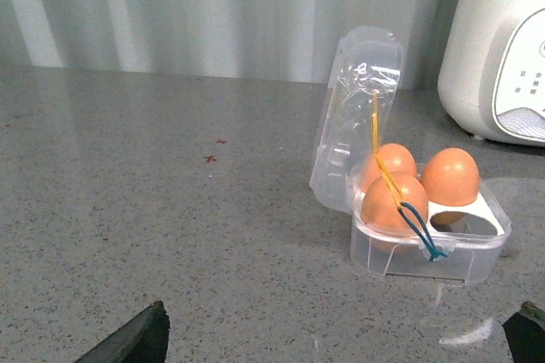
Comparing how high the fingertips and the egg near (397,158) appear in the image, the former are lower.
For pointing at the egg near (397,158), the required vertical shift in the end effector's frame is down.
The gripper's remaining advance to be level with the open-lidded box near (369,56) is 18cm.
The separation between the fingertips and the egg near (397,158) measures 21cm.
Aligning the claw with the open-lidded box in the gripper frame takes 3cm right and 4cm up.
